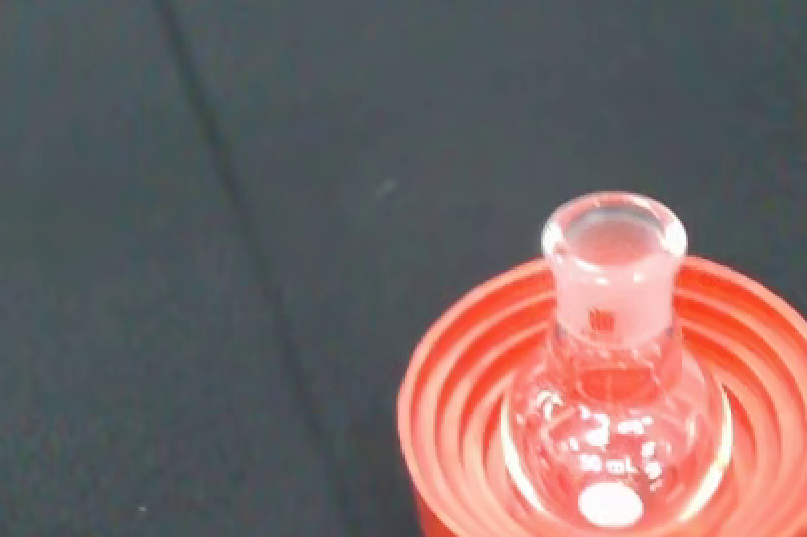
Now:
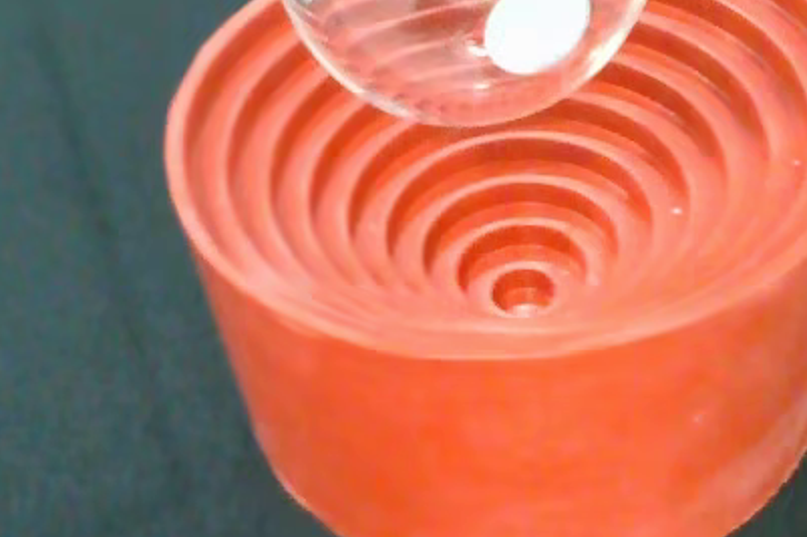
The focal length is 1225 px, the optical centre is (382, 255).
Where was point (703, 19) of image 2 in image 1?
[739, 336]
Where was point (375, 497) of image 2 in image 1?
out of view
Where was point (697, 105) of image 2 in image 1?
[734, 397]
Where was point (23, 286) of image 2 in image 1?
[268, 475]
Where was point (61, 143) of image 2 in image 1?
[283, 361]
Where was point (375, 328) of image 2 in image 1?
out of view
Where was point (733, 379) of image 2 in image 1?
out of view
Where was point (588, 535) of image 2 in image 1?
out of view
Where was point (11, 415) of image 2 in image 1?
out of view
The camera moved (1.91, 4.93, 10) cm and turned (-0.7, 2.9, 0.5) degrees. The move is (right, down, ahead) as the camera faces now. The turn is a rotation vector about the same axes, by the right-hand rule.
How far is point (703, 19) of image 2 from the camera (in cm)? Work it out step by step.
In image 1: (739, 336)
Lens distortion: small
Without the rotation = (739, 336) rotated by (0.7, -2.9, -0.5) degrees = (673, 317)
Disparity in y = 317 - 19 = 298 px
Pixels from centre = 317 - 255 = 62 px
Depth = (focal length * move down - pixels from centre * move ahead) / disparity = (1225 * 4.93 - 62 * 10) / 298 = (6039.25 - 620) / 298 = 5419.25 / 298 = 18.2 cm
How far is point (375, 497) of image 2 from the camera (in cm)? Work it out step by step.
In image 1: out of view, so can't triangulate
Depth: about 16.1 cm
